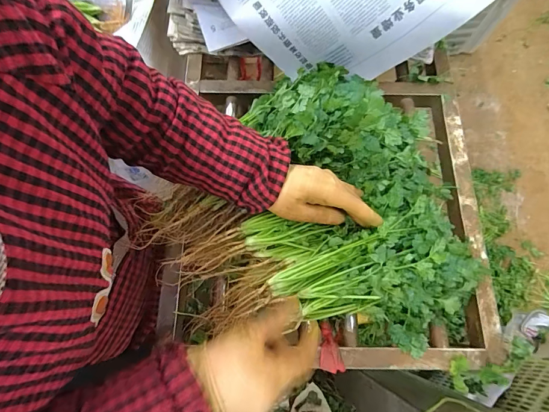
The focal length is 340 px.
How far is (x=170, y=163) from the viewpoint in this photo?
0.377 meters

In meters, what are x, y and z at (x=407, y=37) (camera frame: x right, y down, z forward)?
(0.189, -0.239, 0.477)

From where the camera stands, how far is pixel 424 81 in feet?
1.840

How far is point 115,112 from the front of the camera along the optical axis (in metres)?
0.336

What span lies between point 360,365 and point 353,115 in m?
0.314

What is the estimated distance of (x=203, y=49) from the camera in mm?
576

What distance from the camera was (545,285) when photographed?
50.78 inches

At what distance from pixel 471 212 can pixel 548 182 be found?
1.296 metres

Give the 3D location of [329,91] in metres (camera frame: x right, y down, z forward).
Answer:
(0.071, -0.149, 0.436)

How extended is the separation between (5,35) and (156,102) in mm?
157

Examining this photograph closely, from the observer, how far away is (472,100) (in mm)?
1535

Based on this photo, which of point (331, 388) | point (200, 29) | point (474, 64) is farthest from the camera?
point (474, 64)

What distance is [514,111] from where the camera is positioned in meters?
1.527

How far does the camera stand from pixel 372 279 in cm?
40.2

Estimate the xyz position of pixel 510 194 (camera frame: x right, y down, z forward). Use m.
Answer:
(0.973, -0.048, 1.390)

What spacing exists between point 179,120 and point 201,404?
27.6cm

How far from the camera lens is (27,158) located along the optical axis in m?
0.224

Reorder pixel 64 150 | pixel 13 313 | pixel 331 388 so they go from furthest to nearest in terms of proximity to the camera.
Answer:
pixel 331 388
pixel 64 150
pixel 13 313

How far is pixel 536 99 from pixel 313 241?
168.1cm

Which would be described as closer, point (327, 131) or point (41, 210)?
point (41, 210)

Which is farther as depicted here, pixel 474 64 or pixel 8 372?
pixel 474 64

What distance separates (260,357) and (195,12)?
1.695 feet

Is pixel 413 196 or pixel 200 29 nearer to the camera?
pixel 413 196
